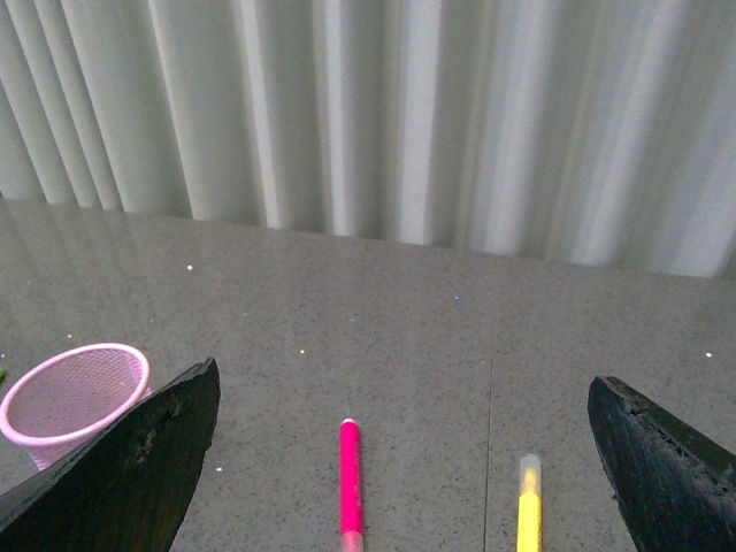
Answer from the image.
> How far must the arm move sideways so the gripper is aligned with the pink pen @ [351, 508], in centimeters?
left by 2.0 centimeters
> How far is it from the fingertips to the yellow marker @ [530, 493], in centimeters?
28.8 centimeters
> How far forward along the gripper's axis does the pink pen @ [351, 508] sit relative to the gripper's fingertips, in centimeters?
12.3 centimeters
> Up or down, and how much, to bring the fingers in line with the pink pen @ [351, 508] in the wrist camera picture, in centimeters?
down by 23.1 centimeters
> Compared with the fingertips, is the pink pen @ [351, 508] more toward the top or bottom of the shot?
bottom
